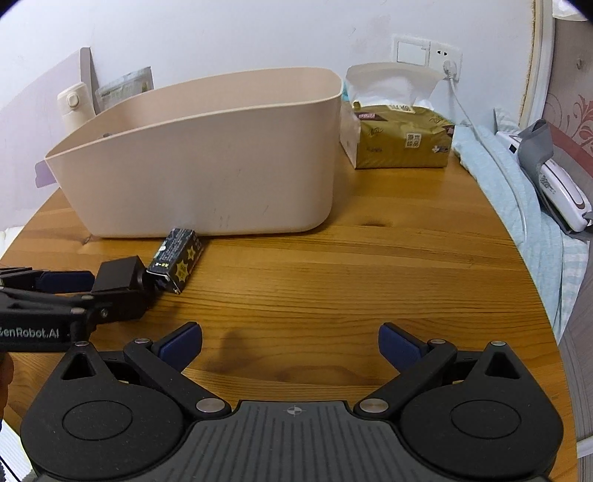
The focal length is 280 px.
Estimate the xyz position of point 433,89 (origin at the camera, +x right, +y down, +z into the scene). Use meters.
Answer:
(0.185, -0.229, 0.282)

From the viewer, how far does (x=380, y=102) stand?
0.297 meters

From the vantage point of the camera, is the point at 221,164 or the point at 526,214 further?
the point at 526,214

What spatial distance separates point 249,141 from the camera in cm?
16.4

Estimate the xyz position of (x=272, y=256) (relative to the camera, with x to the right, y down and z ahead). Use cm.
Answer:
(-1.8, -0.4, 23.0)

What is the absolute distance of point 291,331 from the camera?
0.182 meters

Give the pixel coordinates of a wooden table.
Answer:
[334,266]

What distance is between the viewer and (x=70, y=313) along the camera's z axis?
11.3 cm

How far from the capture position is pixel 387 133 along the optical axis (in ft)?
0.923

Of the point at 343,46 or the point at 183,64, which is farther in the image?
the point at 183,64

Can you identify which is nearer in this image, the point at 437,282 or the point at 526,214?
the point at 437,282

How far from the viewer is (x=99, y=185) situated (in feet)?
0.625

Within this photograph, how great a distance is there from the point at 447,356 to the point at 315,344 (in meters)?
0.107

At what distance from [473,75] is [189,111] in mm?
648

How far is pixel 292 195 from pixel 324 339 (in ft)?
0.344

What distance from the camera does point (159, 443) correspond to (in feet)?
0.135

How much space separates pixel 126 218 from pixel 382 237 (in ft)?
0.781

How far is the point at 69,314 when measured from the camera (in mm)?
112
